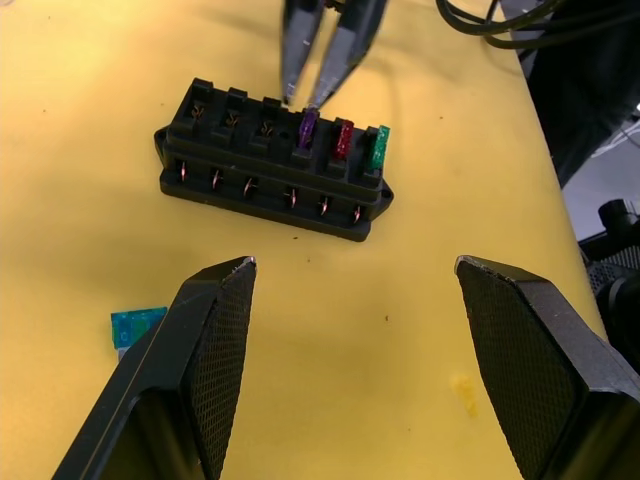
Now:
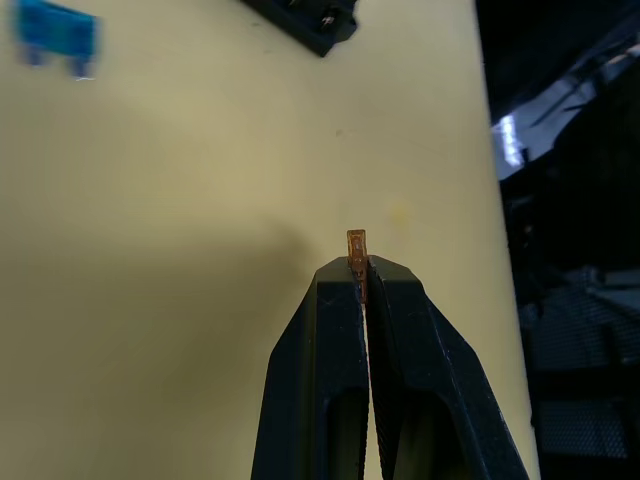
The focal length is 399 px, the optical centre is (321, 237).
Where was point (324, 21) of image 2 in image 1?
[355, 215]
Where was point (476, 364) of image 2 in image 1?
on the gripper
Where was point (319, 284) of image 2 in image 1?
on the gripper
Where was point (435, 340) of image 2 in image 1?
on the gripper
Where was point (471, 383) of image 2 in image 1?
on the gripper
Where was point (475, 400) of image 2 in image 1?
on the gripper
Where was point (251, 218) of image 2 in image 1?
out of view
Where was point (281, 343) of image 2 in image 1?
on the gripper
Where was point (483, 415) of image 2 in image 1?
on the gripper
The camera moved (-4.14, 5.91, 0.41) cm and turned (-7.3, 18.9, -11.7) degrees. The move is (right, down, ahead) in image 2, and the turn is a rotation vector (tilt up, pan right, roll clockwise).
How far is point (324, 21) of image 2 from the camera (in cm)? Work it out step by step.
Match in image 1: (355, 215)
Lens distortion: small
Without the rotation = (355, 215) rotated by (7.3, -18.9, 11.7) degrees = (231, 156)
Parallax in y = 156 - 21 = 135 px
Pixels from centre = 156 - 237 = -81 px
Depth = (focal length × move down - pixels from centre × move ahead) / parallax = (399 × 5.91 - (-81) × 0.41) / 135 = (2358.09 - (-33.21)) / 135 = 2391.3 / 135 = 17.7 cm
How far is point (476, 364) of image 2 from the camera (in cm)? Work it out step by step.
Match in image 1: it moves with the camera, so can't triangulate
Depth ≈ 6.5 cm
